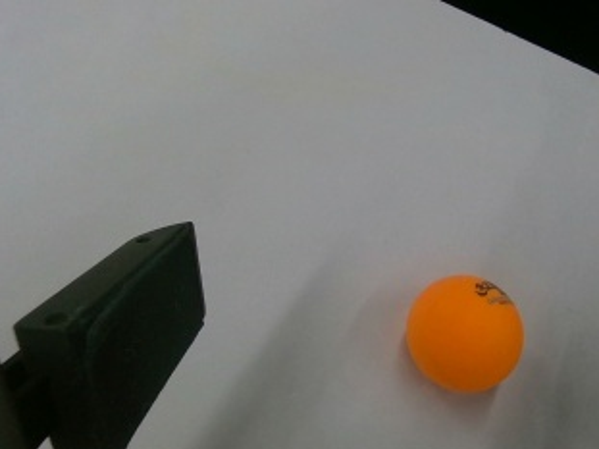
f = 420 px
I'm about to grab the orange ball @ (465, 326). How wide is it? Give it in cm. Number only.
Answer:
3.8
